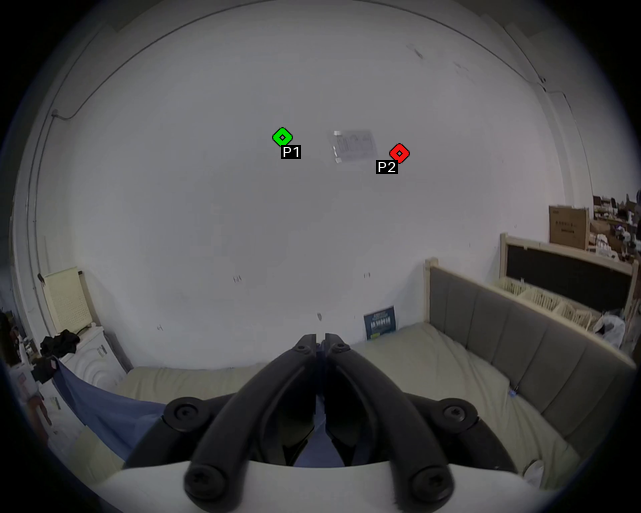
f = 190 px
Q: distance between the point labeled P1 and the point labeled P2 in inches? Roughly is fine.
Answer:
23 inches
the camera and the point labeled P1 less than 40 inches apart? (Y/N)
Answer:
Y
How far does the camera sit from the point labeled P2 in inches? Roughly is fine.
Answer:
33 inches
